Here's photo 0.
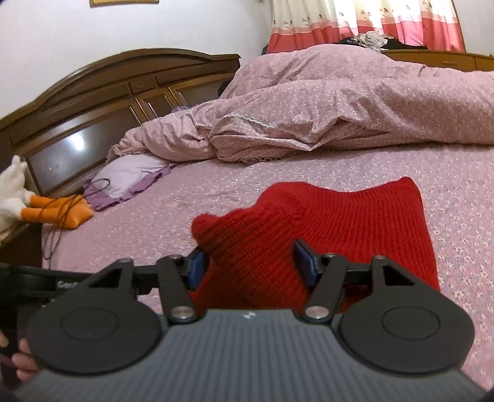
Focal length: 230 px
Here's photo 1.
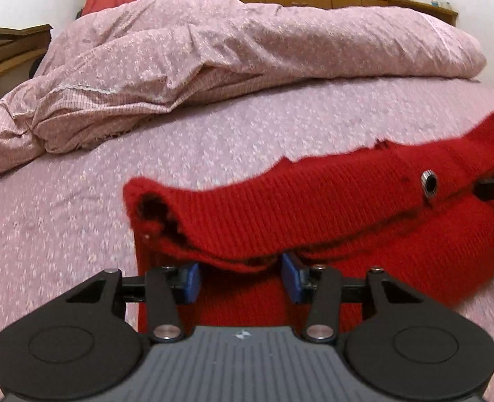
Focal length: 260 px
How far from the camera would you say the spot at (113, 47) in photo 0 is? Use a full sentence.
The camera sees the spot at (113, 47) in photo 0 at a depth of 40.4 in.

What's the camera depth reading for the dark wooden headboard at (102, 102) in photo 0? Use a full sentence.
In camera coordinates, the dark wooden headboard at (102, 102) in photo 0 has a depth of 40.0 in.

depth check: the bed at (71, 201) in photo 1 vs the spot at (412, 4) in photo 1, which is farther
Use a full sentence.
Of the bed at (71, 201) in photo 1 and the spot at (412, 4) in photo 1, the more remote from the camera is the spot at (412, 4) in photo 1.

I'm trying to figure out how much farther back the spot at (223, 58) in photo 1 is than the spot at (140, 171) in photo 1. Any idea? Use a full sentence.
Compared with the spot at (140, 171) in photo 1, the spot at (223, 58) in photo 1 is farther from the lens by 3.1 in.

